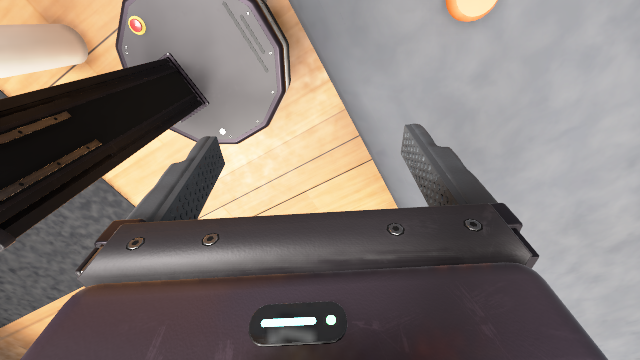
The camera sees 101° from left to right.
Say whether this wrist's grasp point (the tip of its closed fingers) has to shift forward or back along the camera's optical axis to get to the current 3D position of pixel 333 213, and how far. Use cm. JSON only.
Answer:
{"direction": "back", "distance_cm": 8.4}

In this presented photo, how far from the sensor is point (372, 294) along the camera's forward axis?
0.184 ft

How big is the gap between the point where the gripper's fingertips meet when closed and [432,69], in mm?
205

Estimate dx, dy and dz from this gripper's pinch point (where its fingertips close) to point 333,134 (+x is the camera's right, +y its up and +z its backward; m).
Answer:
(0.067, 0.187, -1.055)

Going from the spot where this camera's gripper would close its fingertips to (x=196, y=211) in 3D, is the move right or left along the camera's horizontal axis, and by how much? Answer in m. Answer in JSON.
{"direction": "left", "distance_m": 0.054}

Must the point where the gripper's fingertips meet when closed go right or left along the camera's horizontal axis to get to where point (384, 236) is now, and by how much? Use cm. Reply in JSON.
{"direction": "right", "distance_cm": 2.2}

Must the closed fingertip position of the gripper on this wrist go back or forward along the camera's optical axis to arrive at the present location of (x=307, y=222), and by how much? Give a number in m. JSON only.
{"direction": "back", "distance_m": 0.087}

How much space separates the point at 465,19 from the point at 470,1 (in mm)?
15

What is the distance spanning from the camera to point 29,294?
1.813 m

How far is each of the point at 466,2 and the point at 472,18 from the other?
0.017 metres

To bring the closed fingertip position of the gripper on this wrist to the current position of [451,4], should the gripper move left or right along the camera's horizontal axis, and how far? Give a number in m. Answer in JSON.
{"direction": "right", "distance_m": 0.129}

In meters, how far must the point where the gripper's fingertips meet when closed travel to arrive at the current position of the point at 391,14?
0.190

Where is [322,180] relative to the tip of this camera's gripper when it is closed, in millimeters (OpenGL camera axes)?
(18, -24, -1183)

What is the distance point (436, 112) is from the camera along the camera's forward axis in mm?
313

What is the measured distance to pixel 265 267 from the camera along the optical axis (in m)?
0.064

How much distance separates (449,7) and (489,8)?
35mm

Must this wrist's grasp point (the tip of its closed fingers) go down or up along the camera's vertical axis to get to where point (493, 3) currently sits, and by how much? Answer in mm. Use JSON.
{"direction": "up", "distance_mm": 142}

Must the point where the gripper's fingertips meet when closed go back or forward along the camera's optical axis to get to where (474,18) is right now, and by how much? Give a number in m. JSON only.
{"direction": "forward", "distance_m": 0.092}

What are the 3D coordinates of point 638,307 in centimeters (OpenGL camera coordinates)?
(60.7, -24.3, -50.6)

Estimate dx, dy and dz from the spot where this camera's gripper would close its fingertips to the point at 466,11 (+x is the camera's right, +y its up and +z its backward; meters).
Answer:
(0.143, 0.137, -0.087)
